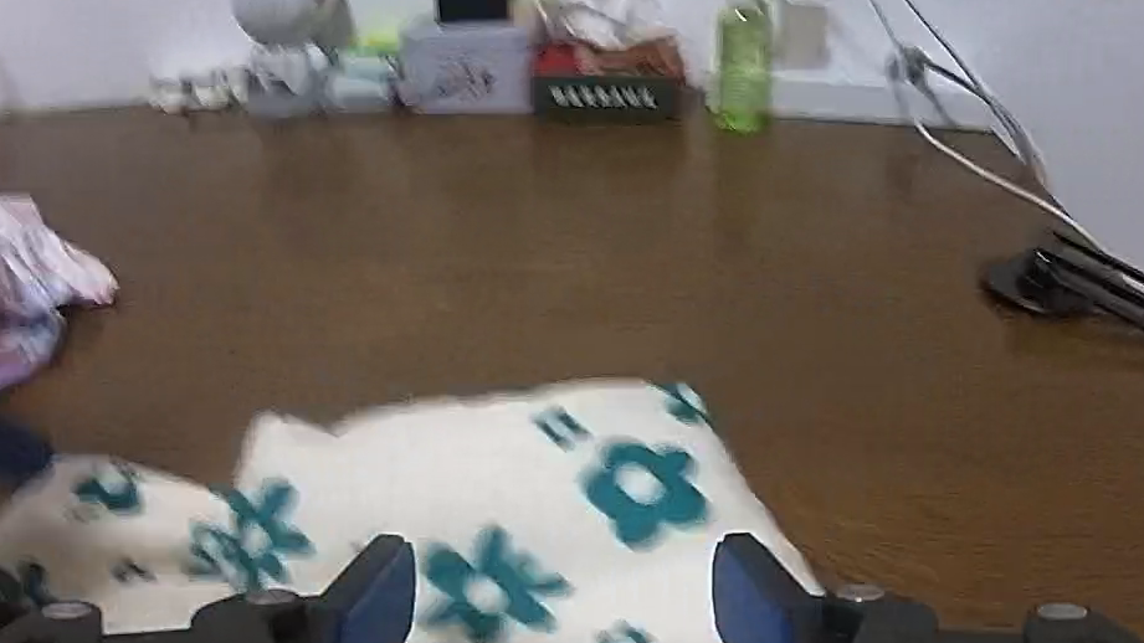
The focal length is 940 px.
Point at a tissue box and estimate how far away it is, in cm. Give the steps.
Pixel: (452, 70)
Opposite edges: (400, 66), (531, 66)
Span in pixels = 531 - 400 = 131 px
Physical span ≈ 8.3 cm
Depth = focal length · physical span / span in pixels = 940 · 8.3 / 131 = 59.6 cm
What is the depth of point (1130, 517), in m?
0.25
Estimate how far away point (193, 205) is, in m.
0.47
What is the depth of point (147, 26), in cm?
76.1
